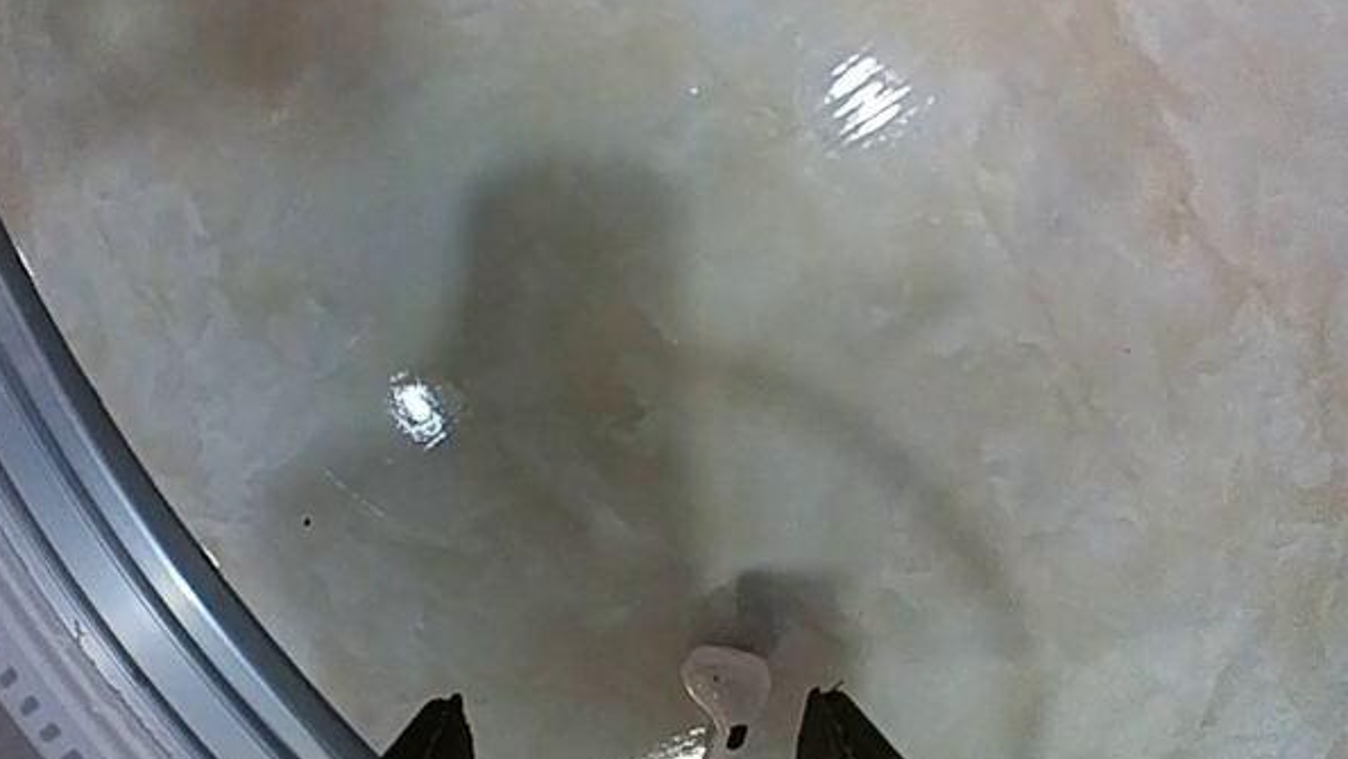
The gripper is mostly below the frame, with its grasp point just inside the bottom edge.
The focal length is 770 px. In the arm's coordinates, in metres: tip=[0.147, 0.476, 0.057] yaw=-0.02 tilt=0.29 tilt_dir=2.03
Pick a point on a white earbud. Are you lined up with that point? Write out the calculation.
White earbud: at (726, 676)
Where the gripper would land: (666, 574)
Offset right in the image ≈ 0.011 m
Offset up in the image ≈ -0.021 m
Image right, in the arm's axes = (cos(yaw), sin(yaw)) = (cos(-0.02), sin(-0.02)) = (1.000, -0.020)
Image up, in the arm's axes = (-sin(yaw), cos(yaw)) = (0.020, 1.000)
Move = offset right × image right + offset up × image up = 0.011 × (1.000, -0.020) + (-0.021) × (0.020, 1.000) = (0.011, -0.021) m
Goal = tip + move = (0.147, 0.476) + (0.011, -0.021) = (0.158, 0.455) m
Length of the move = √(0.011² + (-0.021)²) = 0.024 m
Lined up (within 0.02 m)? 0.024 ≥ 0.02, so no
